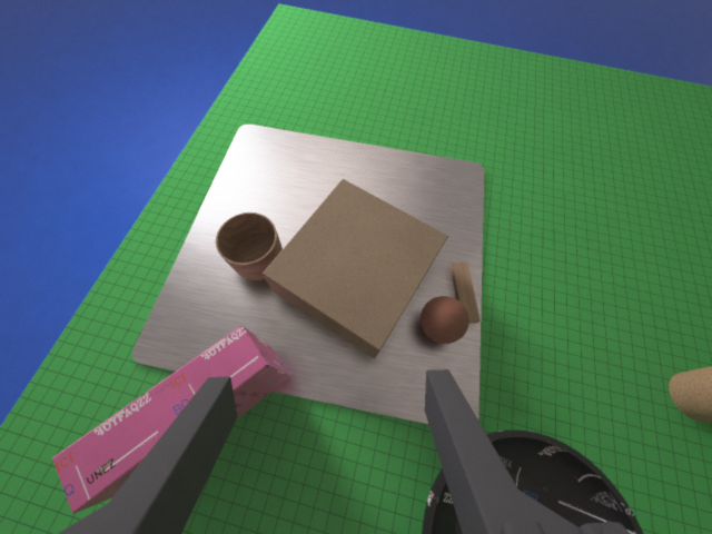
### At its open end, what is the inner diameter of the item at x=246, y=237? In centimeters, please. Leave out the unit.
5

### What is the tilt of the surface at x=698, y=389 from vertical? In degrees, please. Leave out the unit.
5

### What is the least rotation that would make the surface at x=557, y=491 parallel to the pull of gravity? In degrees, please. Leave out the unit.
60

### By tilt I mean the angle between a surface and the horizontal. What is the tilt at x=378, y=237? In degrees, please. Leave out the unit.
0

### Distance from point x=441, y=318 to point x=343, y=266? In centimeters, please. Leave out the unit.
9

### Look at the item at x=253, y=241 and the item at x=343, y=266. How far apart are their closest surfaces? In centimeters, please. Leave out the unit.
1

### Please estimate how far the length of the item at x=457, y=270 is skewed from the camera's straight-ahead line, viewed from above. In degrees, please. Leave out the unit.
7

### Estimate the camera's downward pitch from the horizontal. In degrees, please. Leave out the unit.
66

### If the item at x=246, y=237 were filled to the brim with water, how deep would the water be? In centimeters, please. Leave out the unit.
4

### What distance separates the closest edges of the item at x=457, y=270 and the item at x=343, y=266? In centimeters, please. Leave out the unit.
2

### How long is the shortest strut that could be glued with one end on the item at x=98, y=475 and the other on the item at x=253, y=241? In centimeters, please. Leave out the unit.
7

